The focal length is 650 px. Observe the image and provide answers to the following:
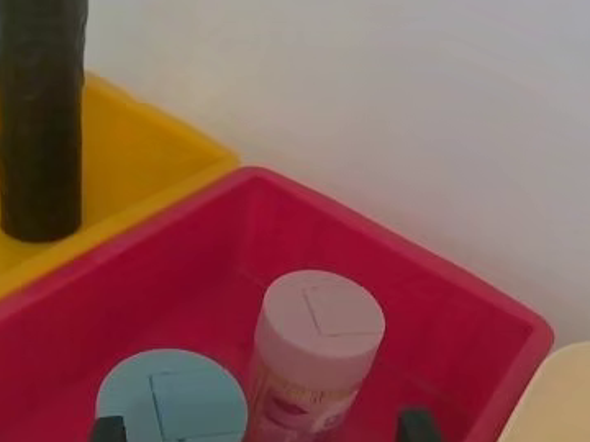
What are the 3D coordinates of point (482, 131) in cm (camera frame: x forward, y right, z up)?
(34.6, 9.5, 4.5)

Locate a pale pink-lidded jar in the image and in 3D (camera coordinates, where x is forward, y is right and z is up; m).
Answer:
(318, 360), at (0.235, 0.009, -0.052)

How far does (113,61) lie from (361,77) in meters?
0.192

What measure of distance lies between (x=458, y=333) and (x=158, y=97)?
26.2cm

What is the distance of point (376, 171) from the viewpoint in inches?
15.13

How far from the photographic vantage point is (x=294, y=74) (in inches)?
15.32

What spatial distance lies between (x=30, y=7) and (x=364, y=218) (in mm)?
188

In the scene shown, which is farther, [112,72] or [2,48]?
[112,72]

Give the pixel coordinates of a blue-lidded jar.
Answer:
[169, 441]

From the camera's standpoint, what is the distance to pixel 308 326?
0.243 m

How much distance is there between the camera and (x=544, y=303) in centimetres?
36.0

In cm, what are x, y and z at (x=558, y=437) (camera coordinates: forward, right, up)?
(30.8, 12.4, -10.3)

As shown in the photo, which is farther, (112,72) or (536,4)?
(112,72)

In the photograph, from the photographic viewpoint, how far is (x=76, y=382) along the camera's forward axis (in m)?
0.284

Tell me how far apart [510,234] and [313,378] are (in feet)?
0.552

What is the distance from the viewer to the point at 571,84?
316 millimetres

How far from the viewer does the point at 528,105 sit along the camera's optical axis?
1.080ft

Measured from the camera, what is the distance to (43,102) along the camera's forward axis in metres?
0.318

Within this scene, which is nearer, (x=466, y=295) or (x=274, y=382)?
(x=274, y=382)
